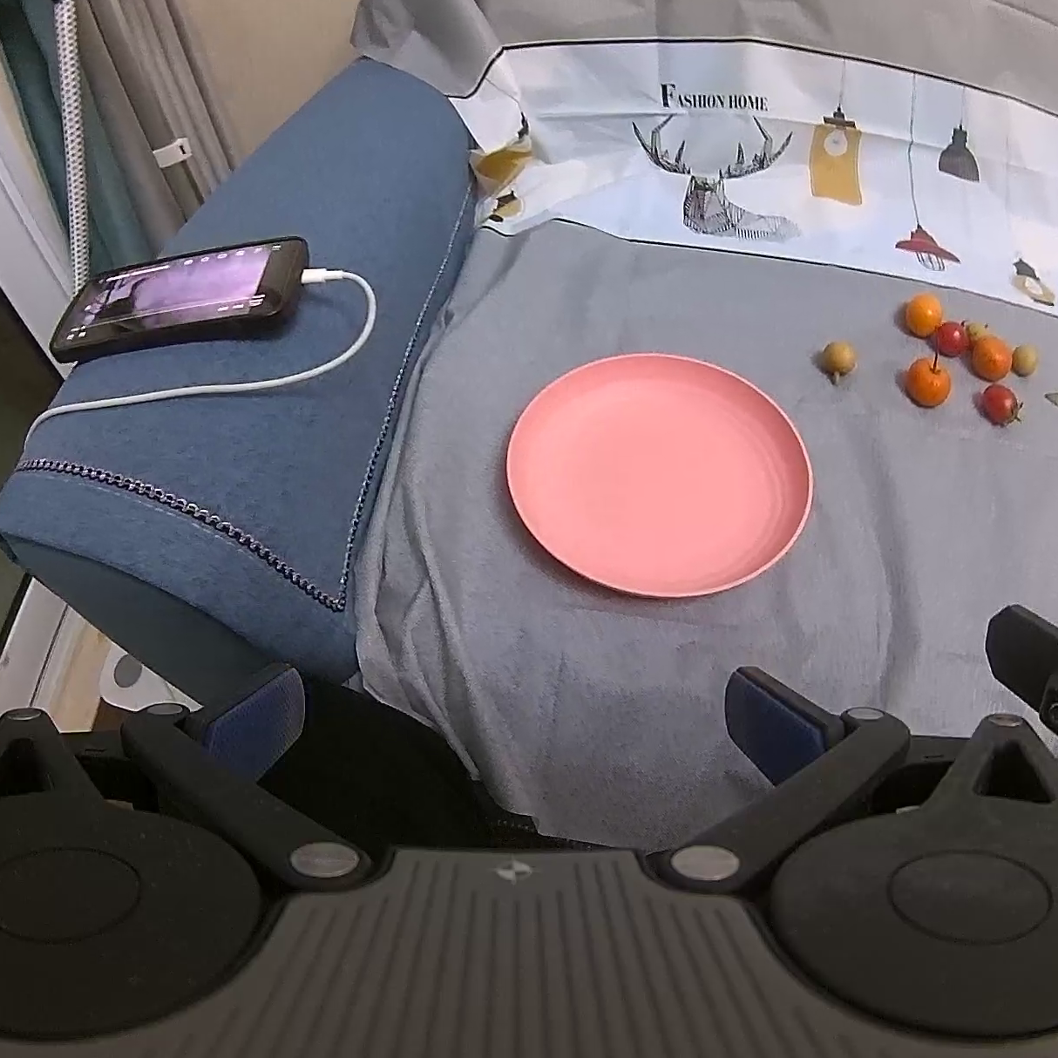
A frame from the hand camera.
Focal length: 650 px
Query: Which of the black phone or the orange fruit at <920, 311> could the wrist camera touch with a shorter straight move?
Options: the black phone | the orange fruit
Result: the black phone
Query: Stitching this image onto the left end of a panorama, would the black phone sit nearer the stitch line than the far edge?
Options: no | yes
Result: no
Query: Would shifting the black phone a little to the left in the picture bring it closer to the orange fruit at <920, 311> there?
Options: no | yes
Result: no
